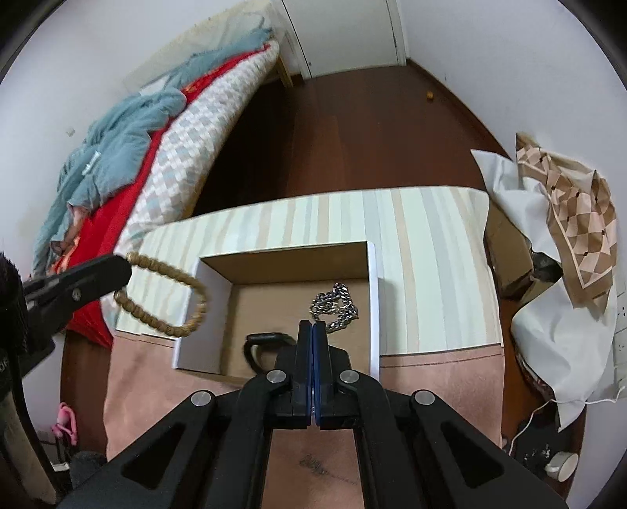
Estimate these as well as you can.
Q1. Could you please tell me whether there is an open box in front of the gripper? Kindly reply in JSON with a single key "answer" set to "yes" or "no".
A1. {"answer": "yes"}

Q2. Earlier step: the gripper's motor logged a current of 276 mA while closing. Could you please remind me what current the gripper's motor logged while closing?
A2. 276 mA

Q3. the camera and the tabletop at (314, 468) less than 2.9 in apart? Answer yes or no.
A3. no

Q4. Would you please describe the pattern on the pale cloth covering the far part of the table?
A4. The cloth has straight stripes in pale, muted colours.

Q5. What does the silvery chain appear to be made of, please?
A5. Shiny metal

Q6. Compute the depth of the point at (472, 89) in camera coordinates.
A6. 29.5 in

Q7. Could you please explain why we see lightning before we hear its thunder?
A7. Light travels much faster than sound, so the flash reaches us first.

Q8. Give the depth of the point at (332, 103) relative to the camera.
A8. 50.5 in

